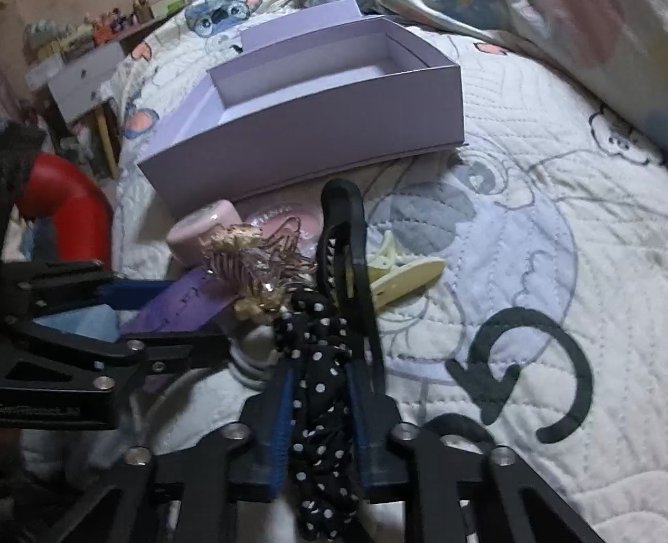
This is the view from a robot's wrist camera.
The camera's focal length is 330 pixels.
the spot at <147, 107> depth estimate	0.39 m
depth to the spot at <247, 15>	0.65 m
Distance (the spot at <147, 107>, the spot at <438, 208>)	0.46 m
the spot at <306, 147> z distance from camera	0.19 m
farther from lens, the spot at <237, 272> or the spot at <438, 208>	The spot at <438, 208>
